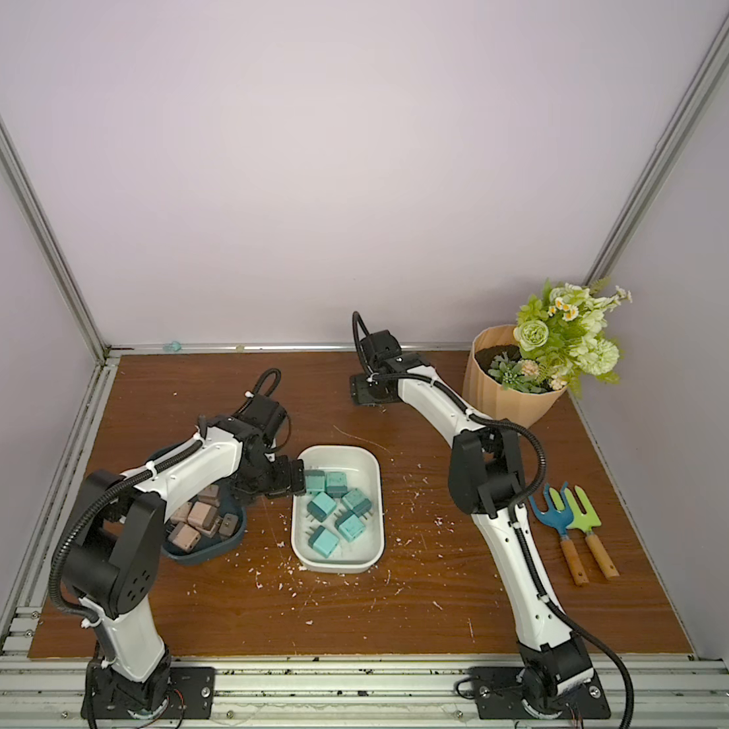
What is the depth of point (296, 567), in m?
0.872
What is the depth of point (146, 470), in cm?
52.5
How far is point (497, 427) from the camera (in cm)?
68.9
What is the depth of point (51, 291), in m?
1.074
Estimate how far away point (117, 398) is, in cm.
114.9
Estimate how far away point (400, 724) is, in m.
0.726
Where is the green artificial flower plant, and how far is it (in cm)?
(561, 342), 86.3 cm
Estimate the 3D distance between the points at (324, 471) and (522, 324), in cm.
47.5
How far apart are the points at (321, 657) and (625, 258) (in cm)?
100.2
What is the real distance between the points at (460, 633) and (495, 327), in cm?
60.7
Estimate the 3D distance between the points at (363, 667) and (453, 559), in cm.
25.2
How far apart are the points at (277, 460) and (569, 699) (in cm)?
55.7
